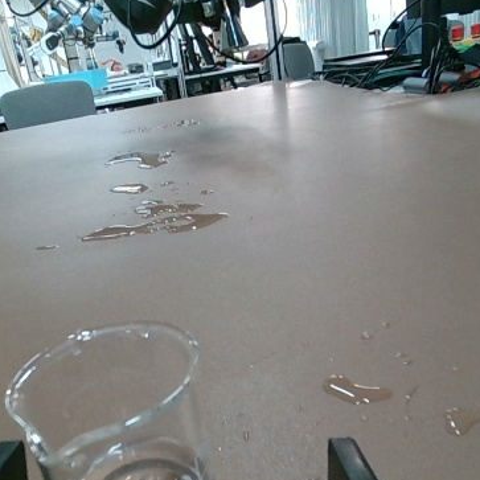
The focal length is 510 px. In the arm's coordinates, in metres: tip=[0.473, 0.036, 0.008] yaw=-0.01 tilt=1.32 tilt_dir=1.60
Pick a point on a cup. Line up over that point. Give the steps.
Cup: at (102, 402)
Where the gripper would land: (179, 444)
Gap right in the image ≈ -0.019 m
Gap up in the image ≈ -0.005 m, ignoring height (the point only appears above the landing spot because of the viewpoint)
Image right, in the arm's axes = (cos(yaw), sin(yaw)) = (cos(-0.01), sin(-0.01)) = (1.000, -0.010)
Image up, in the arm's axes = (-sin(yaw), cos(yaw)) = (0.010, 1.000)
Move = gap right × image right + gap up × image up = -0.019 × (1.000, -0.010) + (-0.005) × (0.010, 1.000) = (-0.019, -0.005) m
Target = tip + move = (0.473, 0.036) + (-0.019, -0.005) = (0.454, 0.031) m
Length of the move = √((-0.019)² + (-0.005)²) = 0.01965 m
Lined up before the move (within 0.02 m)? 0.01965 < 0.02, so yes
